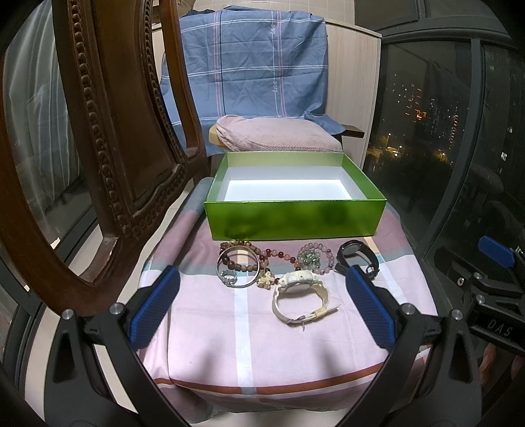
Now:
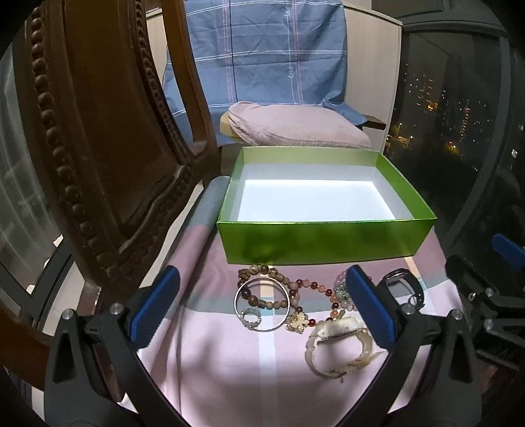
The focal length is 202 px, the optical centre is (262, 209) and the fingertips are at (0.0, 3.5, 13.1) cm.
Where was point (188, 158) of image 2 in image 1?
[183, 159]
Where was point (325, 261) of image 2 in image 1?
[292, 238]
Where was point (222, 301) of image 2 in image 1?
[206, 267]
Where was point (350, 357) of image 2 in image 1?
[311, 309]
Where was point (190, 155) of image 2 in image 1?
[184, 157]
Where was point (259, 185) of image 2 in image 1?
[239, 184]
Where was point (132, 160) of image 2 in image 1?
[144, 155]
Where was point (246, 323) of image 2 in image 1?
[225, 281]
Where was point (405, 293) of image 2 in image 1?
[363, 263]
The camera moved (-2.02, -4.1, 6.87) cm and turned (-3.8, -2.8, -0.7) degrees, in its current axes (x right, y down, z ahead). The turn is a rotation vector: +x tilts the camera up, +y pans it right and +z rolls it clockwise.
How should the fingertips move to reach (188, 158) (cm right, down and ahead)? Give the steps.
In image 1: (183, 159)
Lens distortion: too large to triangulate
Depth ≈ 25.7 cm
Right of the camera ≈ -10.1 cm
Down from the camera ≈ -6.9 cm
From the fingertips = (right, down, depth) - fingertips = (-10.1, -6.9, 25.7) - (0.0, 3.5, 13.1) = (-10.1, -10.4, 12.6) cm
Is that point where the fingertips would close? no
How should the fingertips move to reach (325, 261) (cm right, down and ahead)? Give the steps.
In image 1: (292, 238)
Lens distortion: too large to triangulate
Depth ≈ 23.8 cm
Right of the camera ≈ 7.9 cm
Down from the camera ≈ 6.6 cm
From the fingertips = (right, down, depth) - fingertips = (7.9, 6.6, 23.8) - (0.0, 3.5, 13.1) = (7.9, 3.1, 10.7) cm
Is that point where the fingertips would close? no
